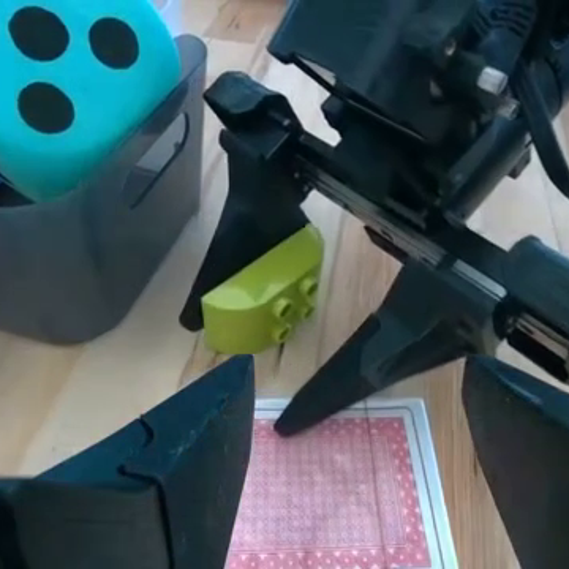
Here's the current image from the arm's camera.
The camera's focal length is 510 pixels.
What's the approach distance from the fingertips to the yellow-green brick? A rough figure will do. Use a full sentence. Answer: Along the tool axis, the yellow-green brick sits beyond the tool tip by 4 inches.
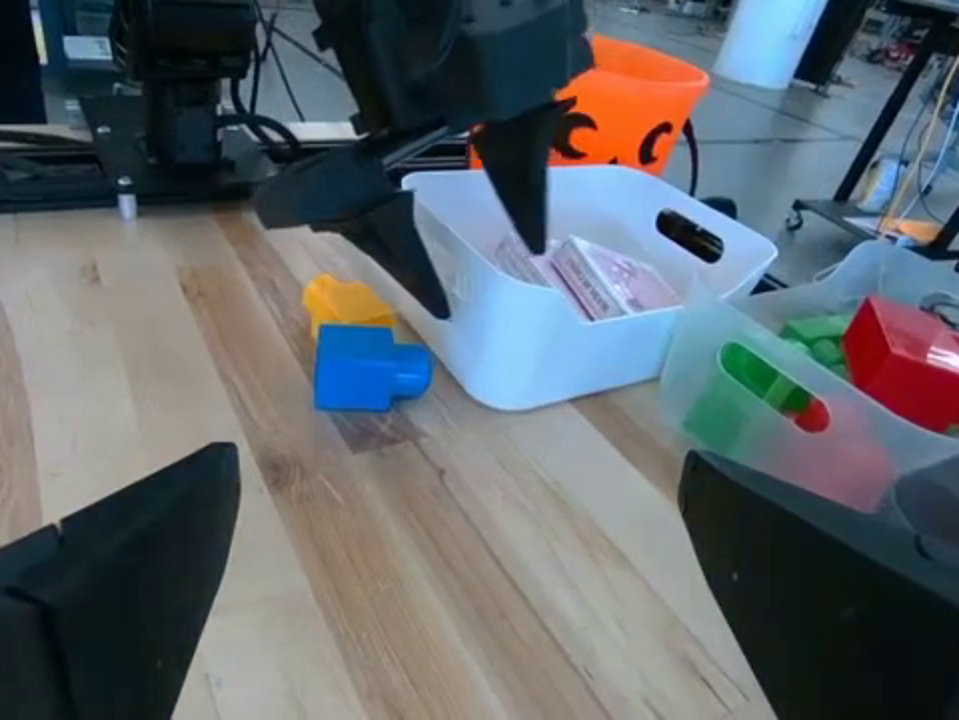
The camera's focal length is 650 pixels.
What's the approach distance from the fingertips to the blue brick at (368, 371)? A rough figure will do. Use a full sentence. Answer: Along the tool axis, the blue brick at (368, 371) sits beyond the tool tip by 8 inches.
